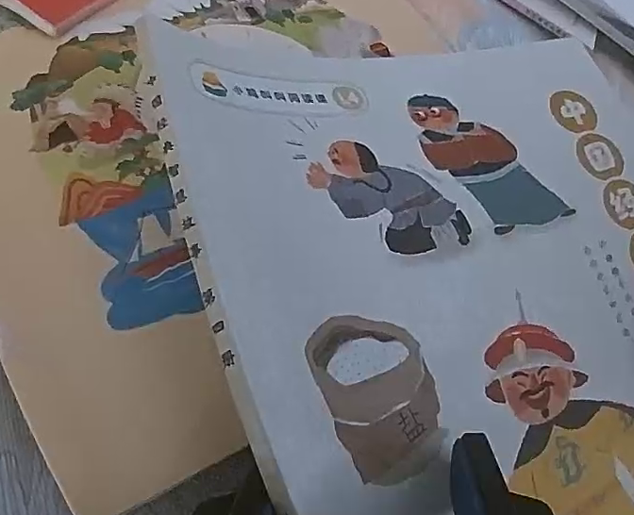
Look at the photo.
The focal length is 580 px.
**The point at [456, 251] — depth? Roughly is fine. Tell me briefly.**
152mm or so.

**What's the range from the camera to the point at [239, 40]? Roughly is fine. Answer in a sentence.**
It's 170mm away.

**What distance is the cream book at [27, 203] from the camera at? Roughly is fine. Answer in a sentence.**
Its depth is about 125mm.

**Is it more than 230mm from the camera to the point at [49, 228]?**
no

